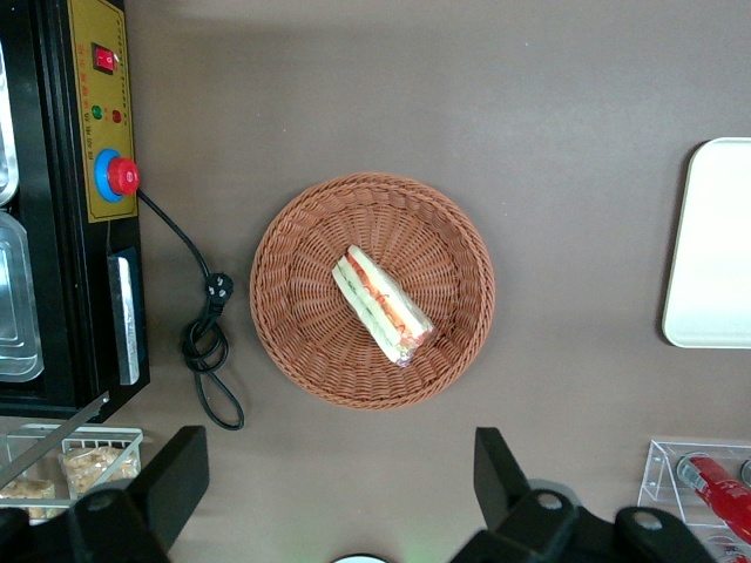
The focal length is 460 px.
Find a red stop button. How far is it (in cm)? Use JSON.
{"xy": [123, 176], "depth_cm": 49.8}
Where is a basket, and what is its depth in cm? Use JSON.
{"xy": [400, 219], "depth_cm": 55.9}
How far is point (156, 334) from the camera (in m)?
0.620
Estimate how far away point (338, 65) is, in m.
0.535
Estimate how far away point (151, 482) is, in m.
0.113
